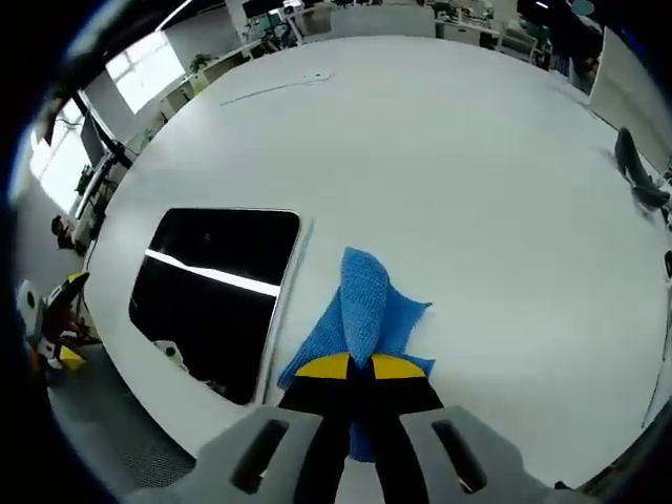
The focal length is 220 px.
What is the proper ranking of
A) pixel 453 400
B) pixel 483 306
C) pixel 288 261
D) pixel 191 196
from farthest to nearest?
pixel 191 196
pixel 288 261
pixel 483 306
pixel 453 400

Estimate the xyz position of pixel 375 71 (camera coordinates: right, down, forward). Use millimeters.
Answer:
(51, -360, 319)

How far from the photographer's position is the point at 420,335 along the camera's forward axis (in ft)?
0.415

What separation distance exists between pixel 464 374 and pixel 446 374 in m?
0.012

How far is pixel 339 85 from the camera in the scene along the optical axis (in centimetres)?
30.0

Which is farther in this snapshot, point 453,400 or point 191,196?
point 191,196

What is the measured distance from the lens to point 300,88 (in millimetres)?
322

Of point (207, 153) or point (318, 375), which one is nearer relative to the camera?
point (318, 375)

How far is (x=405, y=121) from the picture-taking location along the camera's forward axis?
221 millimetres

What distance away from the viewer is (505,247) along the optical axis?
0.459 ft

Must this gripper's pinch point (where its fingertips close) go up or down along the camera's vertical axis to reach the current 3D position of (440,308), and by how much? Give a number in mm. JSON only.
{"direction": "up", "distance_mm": 22}

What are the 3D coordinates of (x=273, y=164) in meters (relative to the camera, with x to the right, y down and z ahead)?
(-0.083, -0.101, 0.218)

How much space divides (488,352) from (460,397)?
34mm

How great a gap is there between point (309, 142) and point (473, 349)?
0.252 metres

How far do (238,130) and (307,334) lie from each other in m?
0.330

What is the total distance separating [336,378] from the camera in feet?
0.266

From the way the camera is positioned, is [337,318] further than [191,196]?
No

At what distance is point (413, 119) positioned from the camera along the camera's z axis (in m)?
0.222

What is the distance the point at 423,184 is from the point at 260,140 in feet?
0.717

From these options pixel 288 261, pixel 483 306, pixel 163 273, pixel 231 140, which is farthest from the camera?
pixel 231 140

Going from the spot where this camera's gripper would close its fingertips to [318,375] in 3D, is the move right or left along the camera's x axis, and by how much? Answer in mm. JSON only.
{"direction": "left", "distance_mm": 24}

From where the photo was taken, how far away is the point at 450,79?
11.10 inches

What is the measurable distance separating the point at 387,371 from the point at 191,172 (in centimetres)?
35.9

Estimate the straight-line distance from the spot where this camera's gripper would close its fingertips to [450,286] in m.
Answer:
0.067

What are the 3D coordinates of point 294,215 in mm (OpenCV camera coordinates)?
(-44, -33, 172)

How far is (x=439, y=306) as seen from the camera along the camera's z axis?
0.132 m

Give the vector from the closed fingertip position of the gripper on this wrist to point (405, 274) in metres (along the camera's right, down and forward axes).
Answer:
(0.027, -0.043, 0.017)
